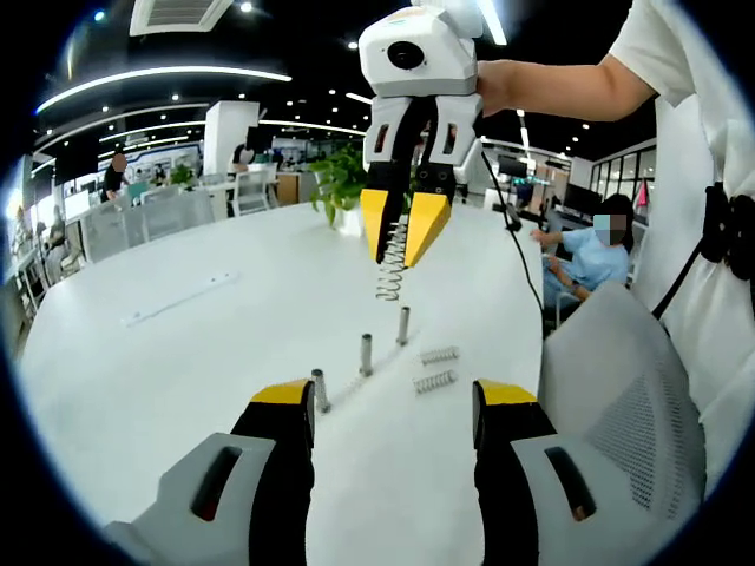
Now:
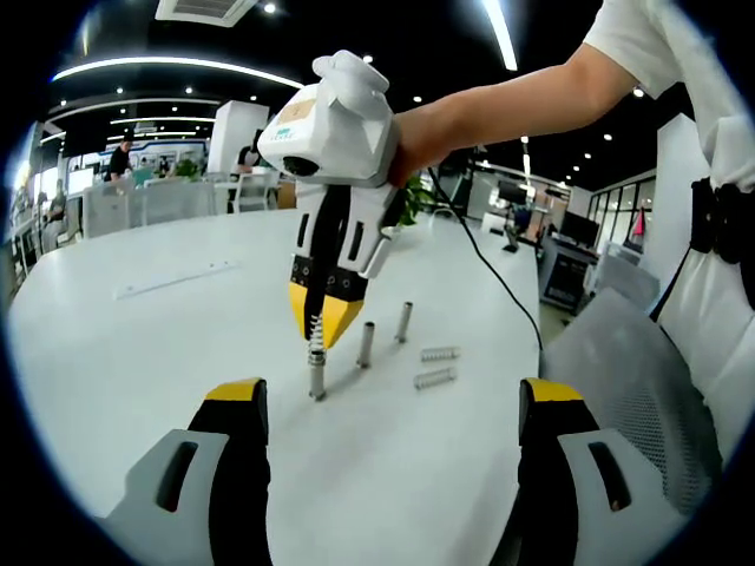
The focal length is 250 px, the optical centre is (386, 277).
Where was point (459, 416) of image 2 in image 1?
[458, 419]
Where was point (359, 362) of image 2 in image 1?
[362, 371]
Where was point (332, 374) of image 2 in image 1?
[336, 385]
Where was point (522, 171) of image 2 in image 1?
[520, 144]
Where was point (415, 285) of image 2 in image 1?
[418, 285]
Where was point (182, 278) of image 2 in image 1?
[187, 298]
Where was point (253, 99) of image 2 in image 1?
[241, 97]
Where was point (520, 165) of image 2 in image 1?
[519, 138]
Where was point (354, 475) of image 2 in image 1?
[360, 482]
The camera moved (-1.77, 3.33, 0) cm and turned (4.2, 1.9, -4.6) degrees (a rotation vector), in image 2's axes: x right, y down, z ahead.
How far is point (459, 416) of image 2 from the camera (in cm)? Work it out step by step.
Same point in image 1: (458, 419)
Lens distortion: too large to triangulate
Estimated depth ≈ 22.4 cm
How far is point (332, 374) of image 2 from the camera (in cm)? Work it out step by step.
Same point in image 1: (336, 385)
Lens distortion: too large to triangulate
Estimated depth ≈ 25.7 cm
